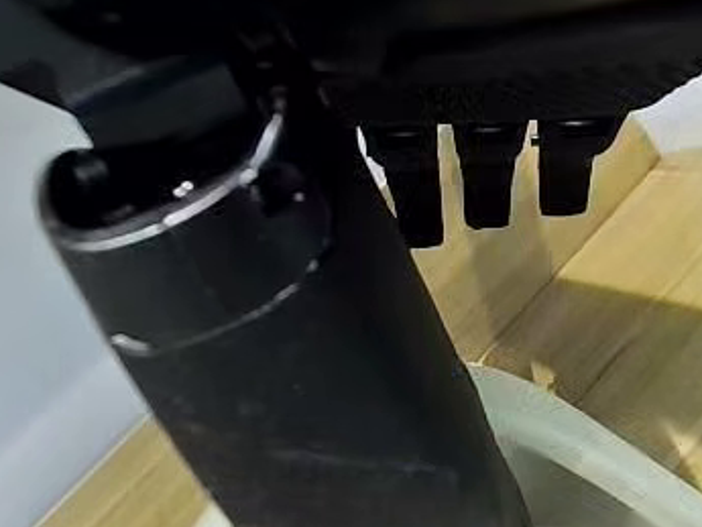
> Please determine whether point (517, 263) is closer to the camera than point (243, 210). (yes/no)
no
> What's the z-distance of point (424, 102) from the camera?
I'd say 0.076 metres.
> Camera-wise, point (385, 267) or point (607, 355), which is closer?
Point (385, 267), it seems.
